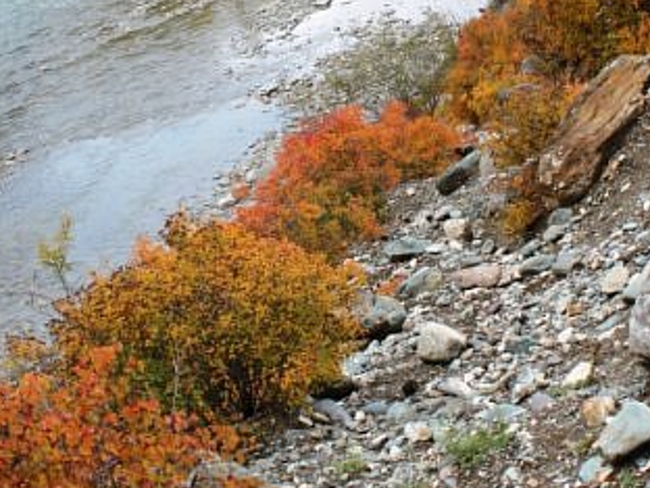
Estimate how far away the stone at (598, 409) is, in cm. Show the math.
Edge pixels: (580, 409), (615, 409)
Physical size ≈ 26.5 cm
Size in pixels = 615 - 580 = 35 px
Focal length ≈ 900 px
Distance = focal length * physical size / size in pixels = 900 * 26.5 / 35 = 681.4 cm
